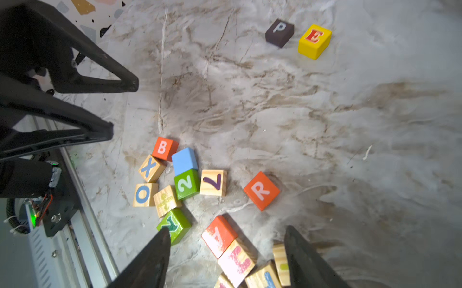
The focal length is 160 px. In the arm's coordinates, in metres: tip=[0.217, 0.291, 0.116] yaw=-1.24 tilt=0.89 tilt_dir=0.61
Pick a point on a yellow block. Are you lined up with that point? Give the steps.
Yellow block: at (278, 248)
Where the gripper would land if lowered vertically: (257, 224)
Gap right in the picture ≈ 0.022 m
Gap up in the picture ≈ -0.019 m
Picture right, in the arm's axes = (cos(yaw), sin(yaw)) = (cos(-1.24), sin(-1.24)) = (0.325, -0.946)
Picture up, in the arm's axes = (-sin(yaw), cos(yaw)) = (0.946, 0.325)
Move = gap right × picture right + gap up × picture up = 0.022 × (0.325, -0.946) + (-0.019) × (0.946, 0.325) = (-0.011, -0.027) m
New position = tip + move = (0.217, 0.291) + (-0.011, -0.027) = (0.206, 0.264) m
Distance to move = √((-0.011)² + (-0.027)²) = 0.029 m
Lined up (within 0.02 m)? 0.029 ≥ 0.02, so no
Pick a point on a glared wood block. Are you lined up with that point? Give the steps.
Glared wood block: at (214, 177)
Where the gripper would land if lowered vertically: (257, 224)
Gap right in the picture ≈ -0.048 m
Gap up in the picture ≈ 0.048 m
Picture right, in the arm's axes = (cos(yaw), sin(yaw)) = (cos(-1.24), sin(-1.24)) = (0.325, -0.946)
Picture up, in the arm's axes = (-sin(yaw), cos(yaw)) = (0.946, 0.325)
Move = gap right × picture right + gap up × picture up = -0.048 × (0.325, -0.946) + 0.048 × (0.946, 0.325) = (0.030, 0.061) m
New position = tip + move = (0.217, 0.291) + (0.030, 0.061) = (0.247, 0.352) m
Distance to move = √(0.030² + 0.061²) = 0.068 m
Lined up (within 0.02 m)? 0.068 ≥ 0.02, so no
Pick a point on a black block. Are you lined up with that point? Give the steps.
Black block: at (279, 32)
Where the gripper would land if lowered vertically: (257, 224)
Gap right in the picture ≈ 0.051 m
Gap up in the picture ≈ 0.237 m
Picture right, in the arm's axes = (cos(yaw), sin(yaw)) = (cos(-1.24), sin(-1.24)) = (0.325, -0.946)
Picture up, in the arm's axes = (-sin(yaw), cos(yaw)) = (0.946, 0.325)
Move = gap right × picture right + gap up × picture up = 0.051 × (0.325, -0.946) + 0.237 × (0.946, 0.325) = (0.241, 0.029) m
New position = tip + move = (0.217, 0.291) + (0.241, 0.029) = (0.458, 0.320) m
Distance to move = √(0.241² + 0.029²) = 0.243 m
Lined up (within 0.02 m)? 0.243 ≥ 0.02, so no
